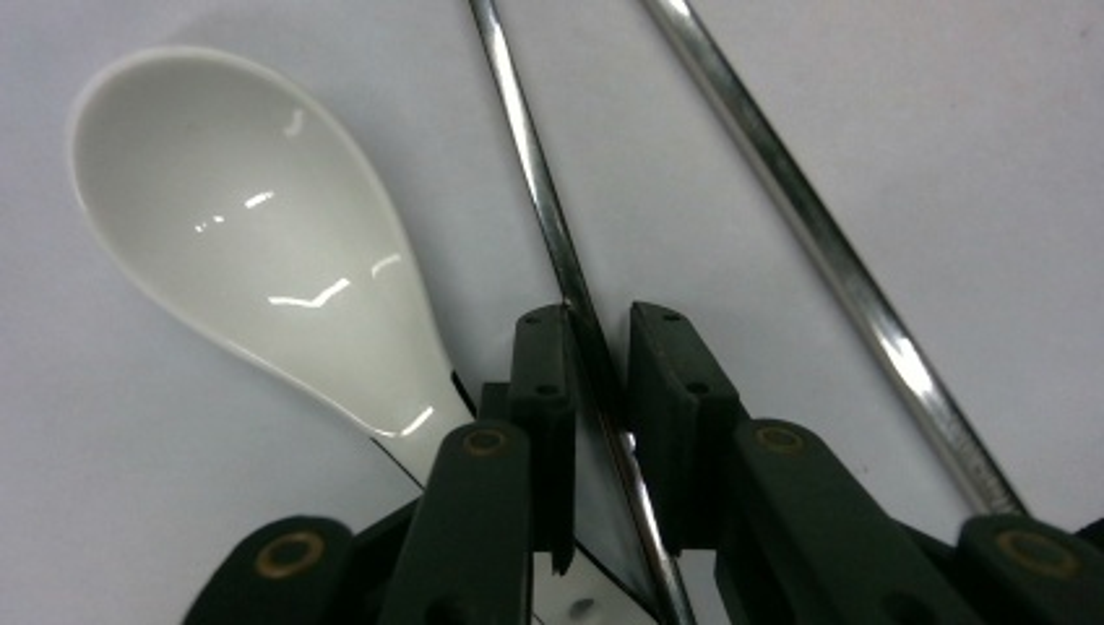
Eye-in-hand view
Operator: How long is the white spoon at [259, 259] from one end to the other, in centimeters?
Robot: about 6.5 cm
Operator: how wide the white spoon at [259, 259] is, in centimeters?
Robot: about 3.8 cm
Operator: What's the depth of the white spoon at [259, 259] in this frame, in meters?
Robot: about 0.088 m
